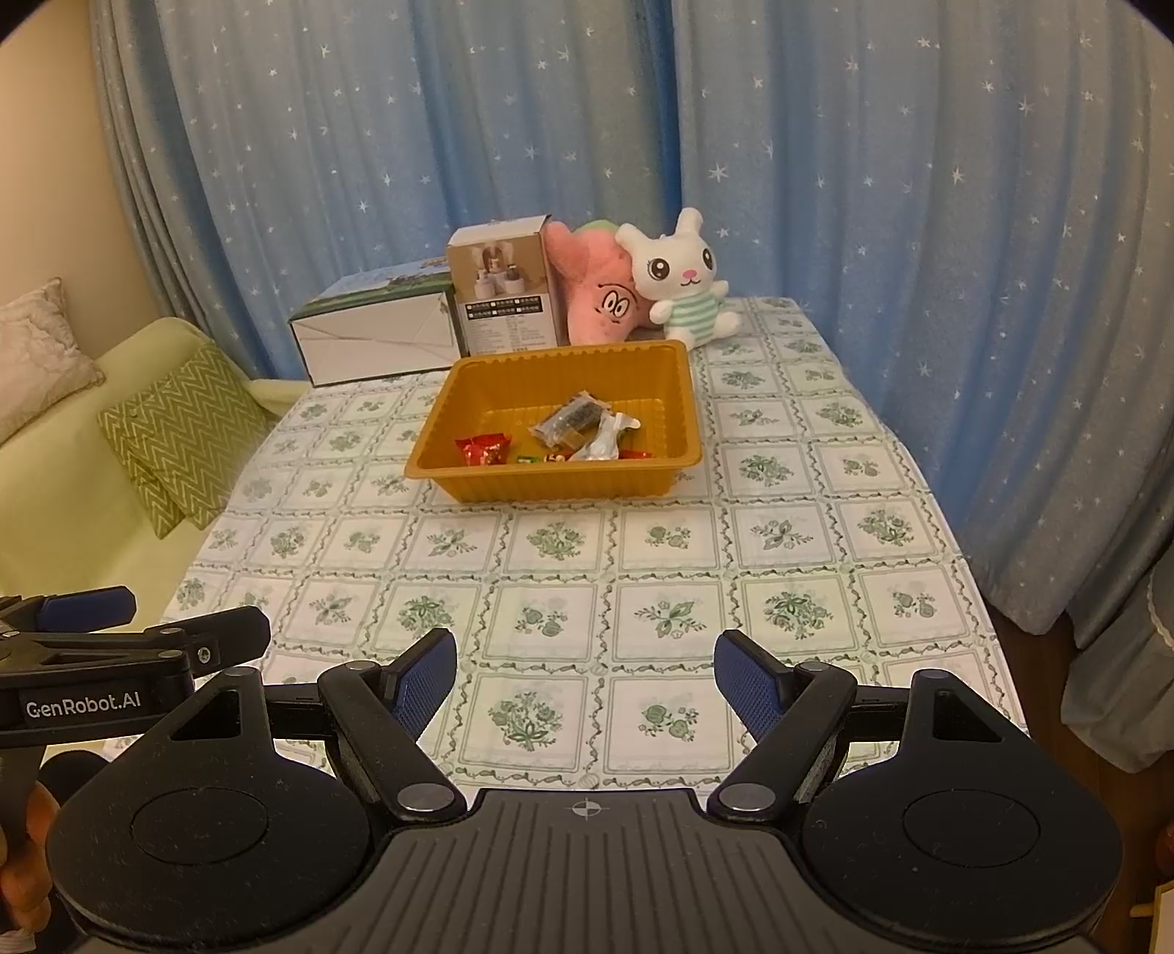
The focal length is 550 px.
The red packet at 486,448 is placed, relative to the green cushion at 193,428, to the right in this shot.
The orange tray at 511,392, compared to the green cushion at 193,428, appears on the right side in the image.
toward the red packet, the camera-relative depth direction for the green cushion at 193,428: closer
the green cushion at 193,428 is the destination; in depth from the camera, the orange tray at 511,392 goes farther
